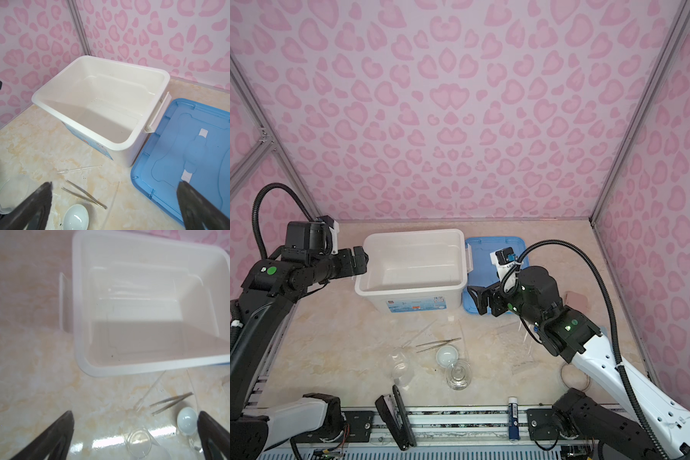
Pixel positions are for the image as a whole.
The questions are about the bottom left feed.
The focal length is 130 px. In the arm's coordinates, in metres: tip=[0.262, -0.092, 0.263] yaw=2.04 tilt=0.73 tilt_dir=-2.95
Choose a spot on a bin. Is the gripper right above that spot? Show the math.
Bin: pixel (154, 369)
Going straight down, the gripper lands at: (109, 389)
Error right in the picture: about 0.055 m
Error up in the picture: about 0.038 m
Picture right, in the arm's axes = (cos(yaw), sin(yaw)) = (cos(2.04), sin(2.04)) = (-0.452, 0.892)
Picture up, in the arm's axes = (-sin(yaw), cos(yaw)) = (-0.892, -0.452)
Move = error right * picture right + error up * picture up = 0.055 * (-0.452, 0.892) + 0.038 * (-0.892, -0.452) = (-0.059, 0.032) m
New position = tip + move = (0.262, -0.092) + (-0.059, 0.032) = (0.203, -0.060) m
Length of the move = sqrt((-0.059)^2 + 0.032^2) = 0.067 m
Lined up (within 0.02 m)? 0.067 >= 0.02, so no
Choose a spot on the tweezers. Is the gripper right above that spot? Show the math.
Tweezers: pixel (170, 401)
Going straight down, the gripper lands at: (109, 389)
Error right in the picture: about 0.174 m
Error up in the picture: about -0.038 m
Picture right, in the arm's axes = (cos(yaw), sin(yaw)) = (cos(2.04), sin(2.04)) = (-0.452, 0.892)
Picture up, in the arm's axes = (-sin(yaw), cos(yaw)) = (-0.892, -0.452)
Move = error right * picture right + error up * picture up = 0.174 * (-0.452, 0.892) + (-0.038) * (-0.892, -0.452) = (-0.045, 0.172) m
New position = tip + move = (0.262, -0.092) + (-0.045, 0.172) = (0.217, 0.080) m
Length of the move = sqrt((-0.045)^2 + 0.172^2) = 0.178 m
Lined up (within 0.02 m)? 0.178 >= 0.02, so no
